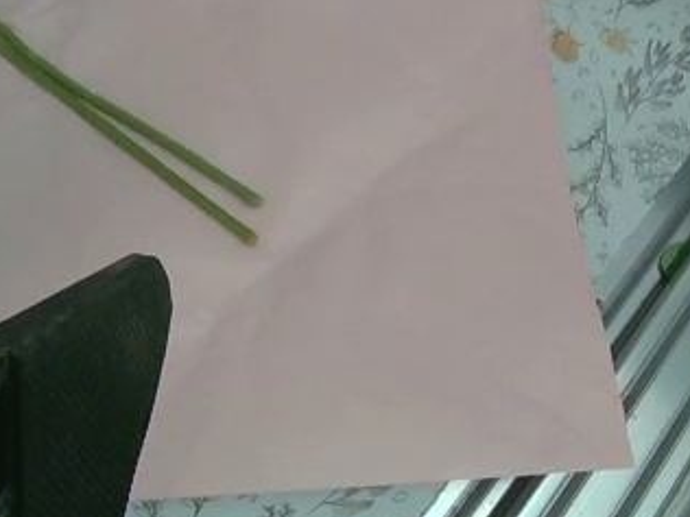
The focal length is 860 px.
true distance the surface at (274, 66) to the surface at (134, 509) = 21 cm.
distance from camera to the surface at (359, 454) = 39 cm.
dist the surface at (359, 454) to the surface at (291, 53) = 20 cm.
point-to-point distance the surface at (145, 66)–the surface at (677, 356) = 32 cm.
